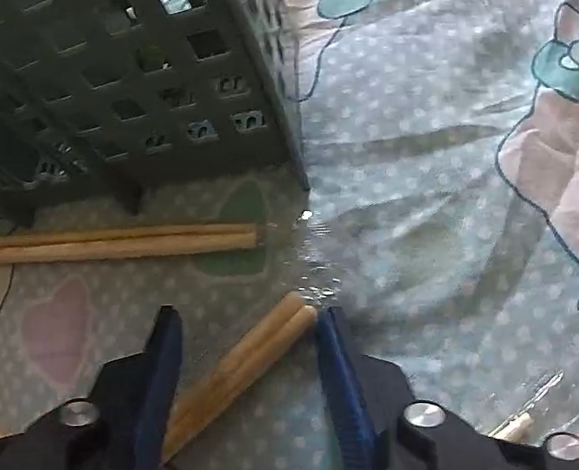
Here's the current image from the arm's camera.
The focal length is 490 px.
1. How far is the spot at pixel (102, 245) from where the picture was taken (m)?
about 0.141 m
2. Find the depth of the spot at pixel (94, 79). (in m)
about 0.102 m
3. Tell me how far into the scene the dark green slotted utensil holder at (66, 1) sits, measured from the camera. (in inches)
about 3.1 in
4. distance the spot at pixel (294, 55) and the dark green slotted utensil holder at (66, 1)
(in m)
about 0.090 m
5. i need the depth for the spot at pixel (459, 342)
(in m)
about 0.111 m
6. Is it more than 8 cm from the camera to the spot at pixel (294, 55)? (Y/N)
Y
